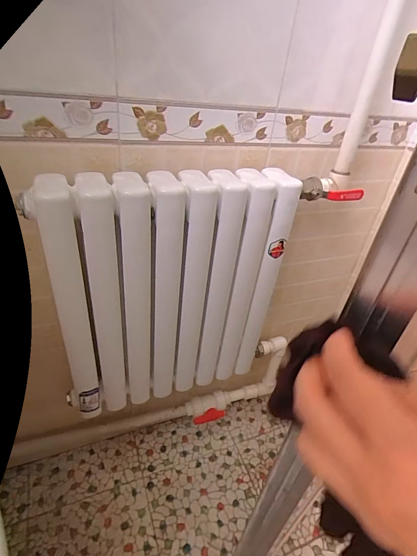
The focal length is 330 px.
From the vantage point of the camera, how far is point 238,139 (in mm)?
650

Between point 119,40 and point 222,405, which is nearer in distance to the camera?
point 119,40

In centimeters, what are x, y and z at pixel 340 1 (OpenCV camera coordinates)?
(26.5, -55.7, 65.8)

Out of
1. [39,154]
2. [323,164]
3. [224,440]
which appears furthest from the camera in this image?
[224,440]

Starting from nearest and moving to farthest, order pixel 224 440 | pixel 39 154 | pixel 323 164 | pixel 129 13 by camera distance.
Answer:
pixel 129 13 < pixel 39 154 < pixel 323 164 < pixel 224 440

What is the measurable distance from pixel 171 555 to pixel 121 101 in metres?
1.020

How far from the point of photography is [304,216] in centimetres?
81.4

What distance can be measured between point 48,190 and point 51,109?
13.8 cm

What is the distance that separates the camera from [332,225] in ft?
2.879

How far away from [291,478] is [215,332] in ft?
1.779

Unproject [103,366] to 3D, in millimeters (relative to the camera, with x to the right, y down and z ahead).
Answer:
(-243, 205, 754)

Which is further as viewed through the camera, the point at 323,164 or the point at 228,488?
the point at 228,488

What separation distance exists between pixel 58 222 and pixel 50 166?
110 mm

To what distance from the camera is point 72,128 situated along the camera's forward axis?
53.3cm

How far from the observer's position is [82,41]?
0.502 metres

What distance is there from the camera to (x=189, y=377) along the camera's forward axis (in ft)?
2.872

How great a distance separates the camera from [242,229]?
0.662 metres

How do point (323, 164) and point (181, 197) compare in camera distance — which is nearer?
point (181, 197)

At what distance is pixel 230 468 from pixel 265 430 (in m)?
0.177

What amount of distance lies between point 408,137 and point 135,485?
1.177m

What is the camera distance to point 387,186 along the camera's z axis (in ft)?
2.819

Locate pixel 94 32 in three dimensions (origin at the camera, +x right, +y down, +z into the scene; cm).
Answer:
(-17.1, -36.8, 49.1)

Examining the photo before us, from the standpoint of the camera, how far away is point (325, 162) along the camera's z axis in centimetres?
75.2
